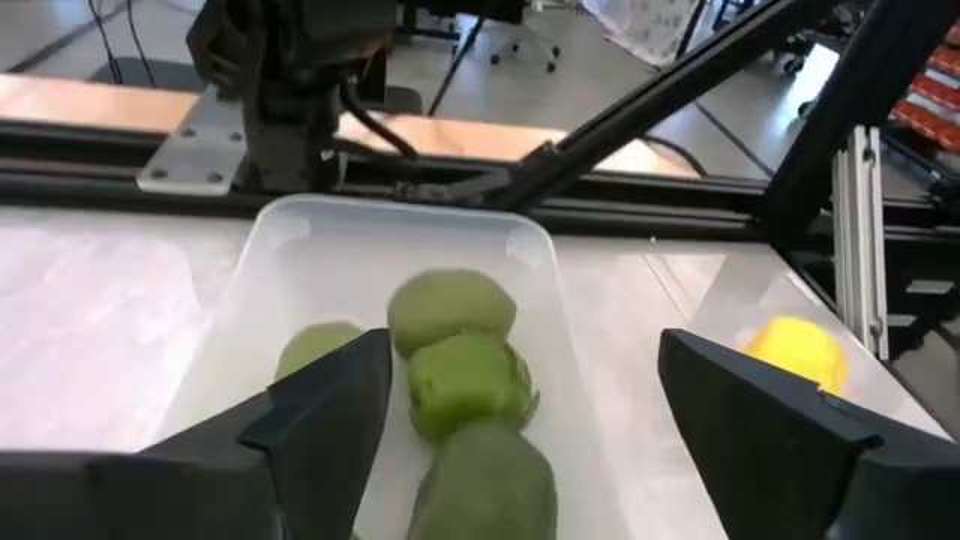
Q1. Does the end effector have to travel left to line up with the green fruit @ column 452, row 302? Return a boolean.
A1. True

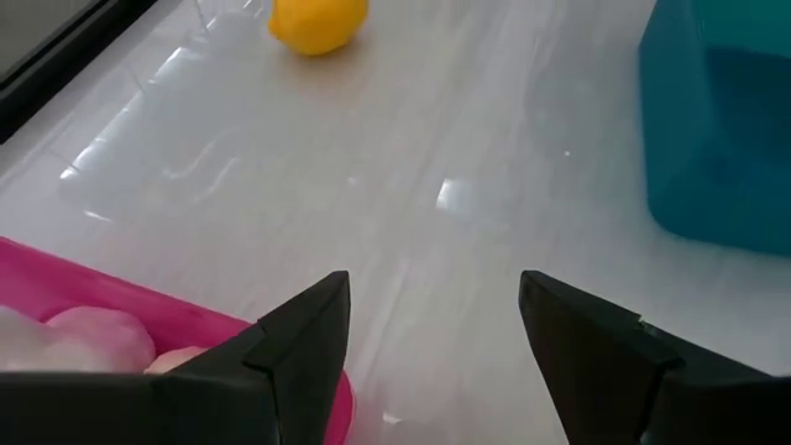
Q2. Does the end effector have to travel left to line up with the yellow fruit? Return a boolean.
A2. True

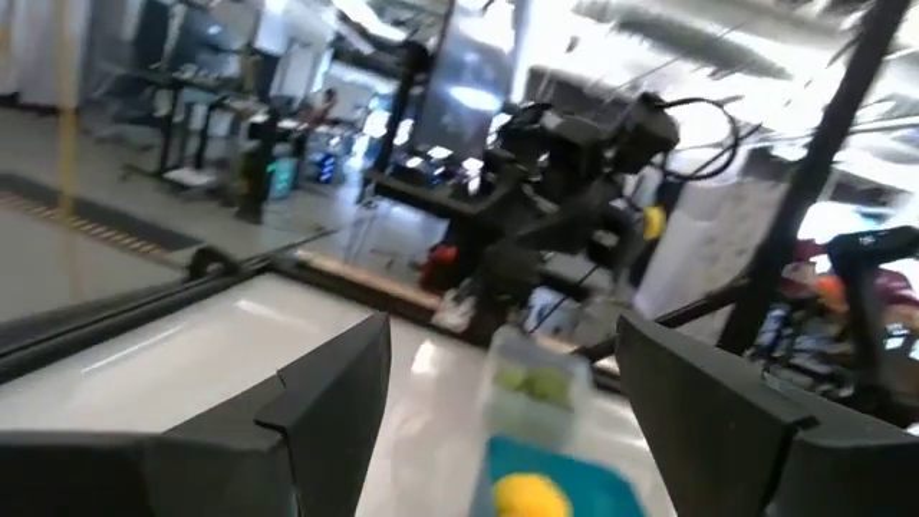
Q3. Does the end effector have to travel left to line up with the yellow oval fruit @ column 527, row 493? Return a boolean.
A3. False

